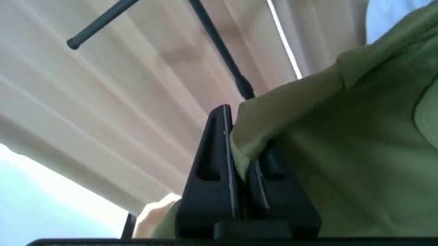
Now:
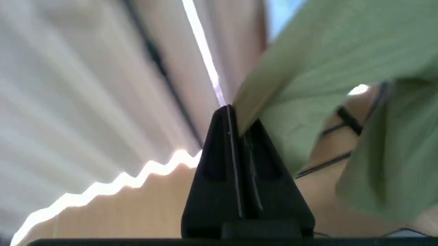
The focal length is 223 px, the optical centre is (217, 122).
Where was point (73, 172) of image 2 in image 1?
[178, 173]
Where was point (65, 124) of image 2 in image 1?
[174, 136]
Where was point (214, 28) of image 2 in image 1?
[308, 49]
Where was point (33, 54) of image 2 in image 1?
[156, 85]
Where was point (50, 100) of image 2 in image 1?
[165, 117]
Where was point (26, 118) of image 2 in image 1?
[149, 131]
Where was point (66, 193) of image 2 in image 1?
[172, 189]
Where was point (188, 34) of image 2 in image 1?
[280, 58]
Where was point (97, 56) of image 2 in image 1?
[199, 83]
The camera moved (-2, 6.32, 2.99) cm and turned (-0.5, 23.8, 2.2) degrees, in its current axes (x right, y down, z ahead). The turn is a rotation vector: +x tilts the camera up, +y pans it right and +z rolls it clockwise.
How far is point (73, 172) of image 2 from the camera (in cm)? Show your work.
In image 1: (178, 173)
Lens distortion: small
Corrected for the turn = (178, 173) rotated by (0.5, -23.8, -2.2) degrees = (71, 184)
Disparity in y = 184 - 172 = 12 px
Pixels from centre = 184 - 122 = 62 px
Depth = (focal length × move down - pixels from centre × move ahead) / disparity = (223 × 6.32 - 62 × 2.99) / 12 = (1409.36 - 185.38) / 12 = 1223.98 / 12 = 102.0 cm
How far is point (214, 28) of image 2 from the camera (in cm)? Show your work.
In image 1: (308, 49)
Lens distortion: small
Corrected for the turn = (308, 49) rotated by (0.5, -23.8, -2.2) degrees = (208, 51)
Disparity in y = 51 - 28 = 23 px
Pixels from centre = 51 - 122 = -71 px
Depth = (focal length × move down - pixels from centre × move ahead) / disparity = (223 × 6.32 - (-71) × 2.99) / 23 = (1409.36 - (-212.29)) / 23 = 1621.65 / 23 = 70.5 cm
